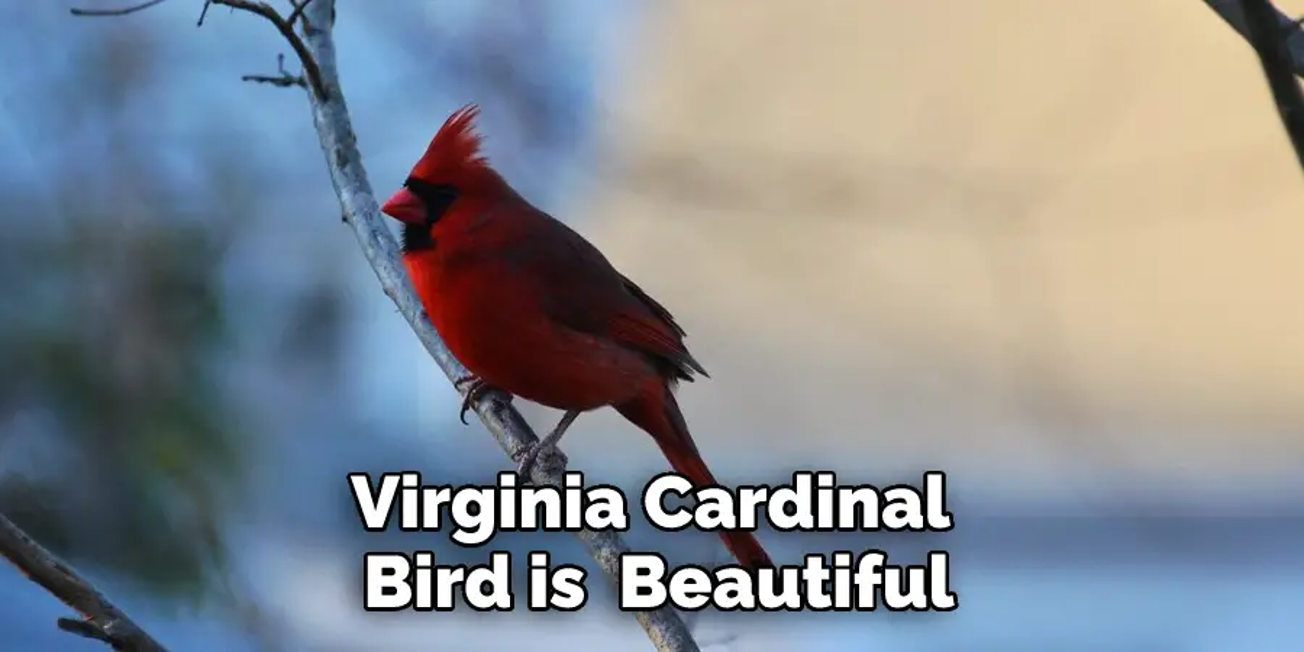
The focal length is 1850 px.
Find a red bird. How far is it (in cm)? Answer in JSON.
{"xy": [542, 309], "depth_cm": 74.0}
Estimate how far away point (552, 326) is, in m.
0.741
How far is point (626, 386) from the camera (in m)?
0.756
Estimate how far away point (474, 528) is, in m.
0.728
